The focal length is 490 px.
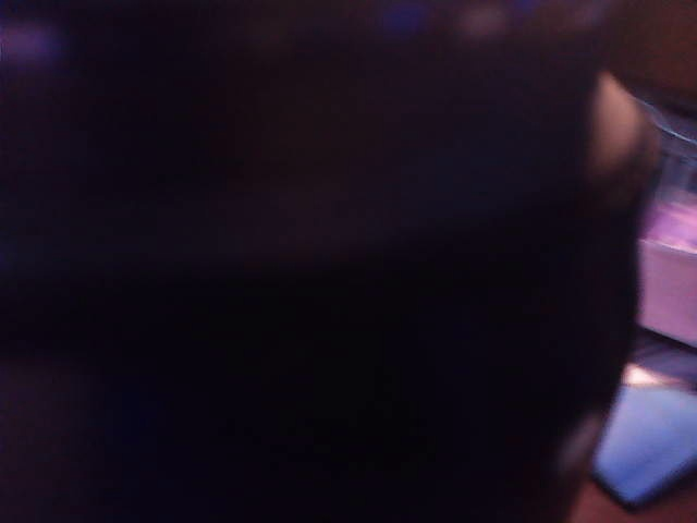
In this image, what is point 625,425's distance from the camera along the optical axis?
11.84 inches

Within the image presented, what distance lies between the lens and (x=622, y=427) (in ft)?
0.98

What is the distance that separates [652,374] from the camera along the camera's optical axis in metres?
0.33

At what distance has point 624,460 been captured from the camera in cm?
28.1

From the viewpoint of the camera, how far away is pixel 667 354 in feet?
1.15

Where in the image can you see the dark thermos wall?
(306, 274)

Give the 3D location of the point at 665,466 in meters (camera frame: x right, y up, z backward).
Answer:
(0.174, -0.115, -0.277)

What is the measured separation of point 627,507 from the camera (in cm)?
26.3

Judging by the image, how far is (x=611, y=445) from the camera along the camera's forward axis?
0.948ft

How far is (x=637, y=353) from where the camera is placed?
35.3cm
